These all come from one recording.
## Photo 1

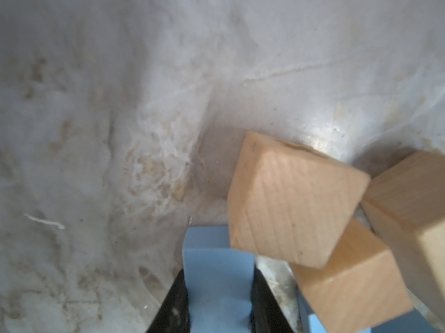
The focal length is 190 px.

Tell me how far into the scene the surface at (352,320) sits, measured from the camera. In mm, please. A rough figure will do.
63
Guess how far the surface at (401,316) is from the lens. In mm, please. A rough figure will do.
95
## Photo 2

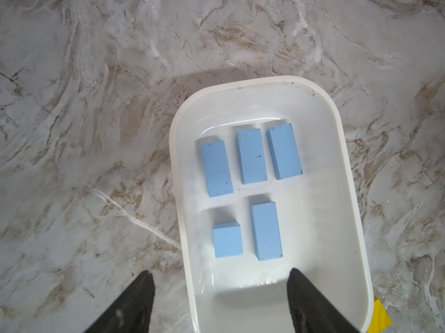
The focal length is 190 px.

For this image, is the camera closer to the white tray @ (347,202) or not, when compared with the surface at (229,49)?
Yes
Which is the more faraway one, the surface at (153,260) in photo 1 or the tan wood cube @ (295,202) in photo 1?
surface at (153,260) in photo 1
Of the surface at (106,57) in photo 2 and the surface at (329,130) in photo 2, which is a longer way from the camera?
surface at (106,57) in photo 2
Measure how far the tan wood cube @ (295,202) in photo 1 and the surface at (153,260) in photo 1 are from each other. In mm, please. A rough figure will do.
76
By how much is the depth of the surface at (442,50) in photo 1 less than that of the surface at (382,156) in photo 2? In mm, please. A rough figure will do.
180
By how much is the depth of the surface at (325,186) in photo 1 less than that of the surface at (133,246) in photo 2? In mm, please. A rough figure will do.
176
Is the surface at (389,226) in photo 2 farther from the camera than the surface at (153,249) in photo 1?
Yes
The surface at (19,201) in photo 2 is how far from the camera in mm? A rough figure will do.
225
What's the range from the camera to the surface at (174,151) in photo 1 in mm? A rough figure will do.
75
